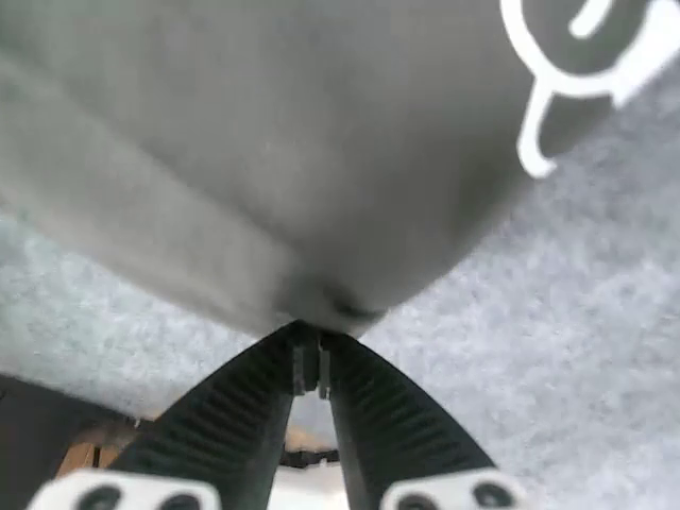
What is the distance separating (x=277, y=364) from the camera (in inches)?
4.43

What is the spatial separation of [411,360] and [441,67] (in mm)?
112

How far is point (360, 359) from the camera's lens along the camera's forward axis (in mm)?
115

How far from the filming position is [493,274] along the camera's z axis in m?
0.15

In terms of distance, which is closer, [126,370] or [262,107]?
[262,107]

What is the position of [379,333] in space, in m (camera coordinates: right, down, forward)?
(0.011, 0.028, 0.170)

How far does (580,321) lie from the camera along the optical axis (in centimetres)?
15.6

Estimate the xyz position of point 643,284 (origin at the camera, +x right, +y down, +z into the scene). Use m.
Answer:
(0.087, 0.009, 0.143)

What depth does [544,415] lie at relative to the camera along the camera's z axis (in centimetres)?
19.8

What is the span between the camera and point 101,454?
9.86 inches

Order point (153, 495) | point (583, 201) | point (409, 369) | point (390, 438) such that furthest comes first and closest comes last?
point (409, 369)
point (583, 201)
point (390, 438)
point (153, 495)

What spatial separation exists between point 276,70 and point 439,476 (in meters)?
0.09

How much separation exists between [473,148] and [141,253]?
100 millimetres

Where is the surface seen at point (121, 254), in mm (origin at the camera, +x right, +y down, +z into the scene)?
(-70, 0, 146)

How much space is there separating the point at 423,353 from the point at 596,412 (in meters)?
0.08

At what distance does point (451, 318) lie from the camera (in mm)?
161

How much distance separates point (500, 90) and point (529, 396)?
132 millimetres

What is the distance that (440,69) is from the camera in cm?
9.9

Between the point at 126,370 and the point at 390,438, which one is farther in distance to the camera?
the point at 126,370

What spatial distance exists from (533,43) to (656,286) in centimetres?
9.0

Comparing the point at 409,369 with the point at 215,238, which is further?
the point at 409,369

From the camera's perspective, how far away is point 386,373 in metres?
0.11

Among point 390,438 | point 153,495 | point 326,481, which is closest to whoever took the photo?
point 153,495
